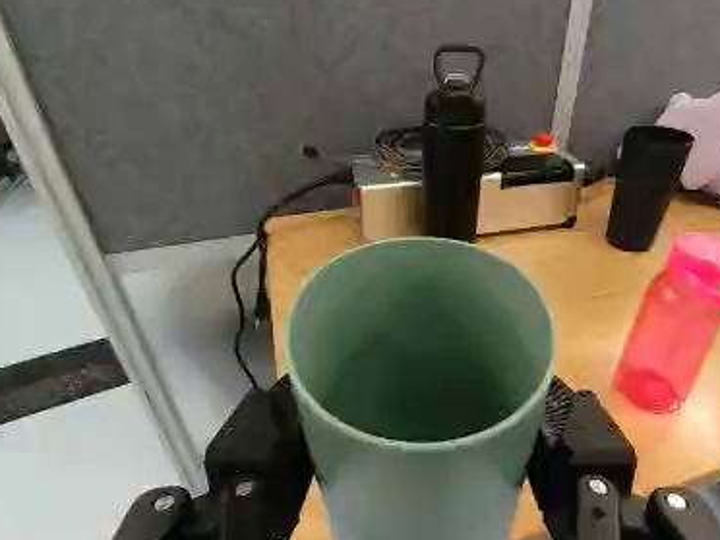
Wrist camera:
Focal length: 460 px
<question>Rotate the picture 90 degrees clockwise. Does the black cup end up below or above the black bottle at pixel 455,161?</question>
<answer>below</answer>
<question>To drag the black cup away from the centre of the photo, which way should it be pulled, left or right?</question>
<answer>right</answer>
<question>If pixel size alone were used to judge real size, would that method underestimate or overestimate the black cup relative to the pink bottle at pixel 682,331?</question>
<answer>underestimate</answer>
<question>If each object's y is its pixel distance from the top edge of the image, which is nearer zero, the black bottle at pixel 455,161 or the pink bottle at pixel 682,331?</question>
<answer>the black bottle</answer>
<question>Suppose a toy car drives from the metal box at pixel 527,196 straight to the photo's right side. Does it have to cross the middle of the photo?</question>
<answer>no</answer>
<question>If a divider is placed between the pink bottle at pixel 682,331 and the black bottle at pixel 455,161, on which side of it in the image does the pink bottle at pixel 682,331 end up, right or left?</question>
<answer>right</answer>
